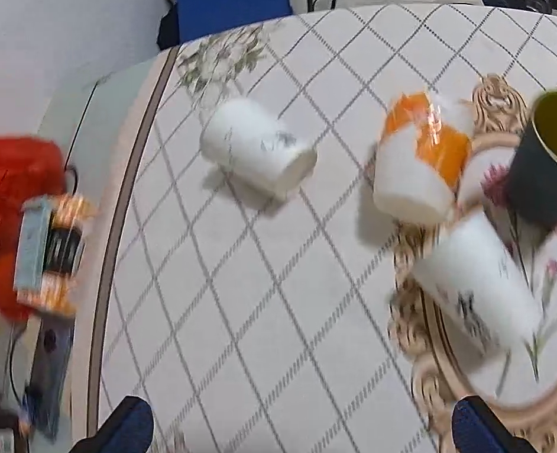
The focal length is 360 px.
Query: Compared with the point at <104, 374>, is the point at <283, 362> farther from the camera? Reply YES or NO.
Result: NO
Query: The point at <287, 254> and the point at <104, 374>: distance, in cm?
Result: 26 cm
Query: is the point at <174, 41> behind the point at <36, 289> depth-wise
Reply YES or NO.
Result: YES
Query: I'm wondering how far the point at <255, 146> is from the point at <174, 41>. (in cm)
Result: 82 cm
